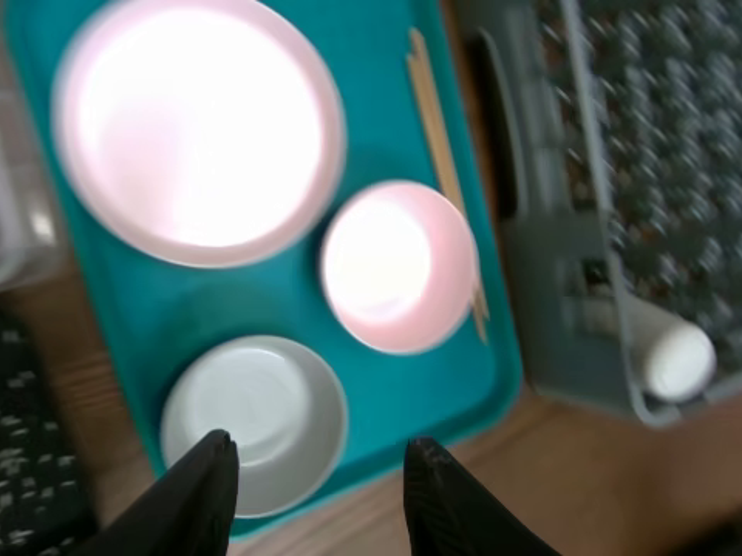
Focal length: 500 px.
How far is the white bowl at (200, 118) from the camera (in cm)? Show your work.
Real size ≈ 19.2 cm
Opposite edges: (54, 133), (345, 133)
Apparent size = 345 - 54 = 291 px
Distance from the camera = focal length × real size / apparent size = 500 × 19.2 / 291 = 33.0 cm
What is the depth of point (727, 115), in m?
0.49
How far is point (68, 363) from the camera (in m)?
0.33
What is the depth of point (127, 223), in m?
0.33
